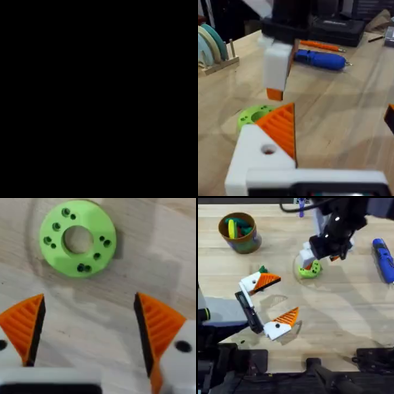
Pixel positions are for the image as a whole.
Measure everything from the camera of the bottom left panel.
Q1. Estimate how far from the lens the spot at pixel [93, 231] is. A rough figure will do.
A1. 24 centimetres

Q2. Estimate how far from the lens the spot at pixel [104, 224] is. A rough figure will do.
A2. 24 centimetres

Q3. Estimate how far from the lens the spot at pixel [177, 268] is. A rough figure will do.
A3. 28 centimetres

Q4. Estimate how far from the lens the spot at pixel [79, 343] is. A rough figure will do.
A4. 33 centimetres

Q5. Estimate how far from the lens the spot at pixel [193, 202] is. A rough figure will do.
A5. 25 centimetres

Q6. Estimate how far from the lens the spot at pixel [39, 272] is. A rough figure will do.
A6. 28 centimetres

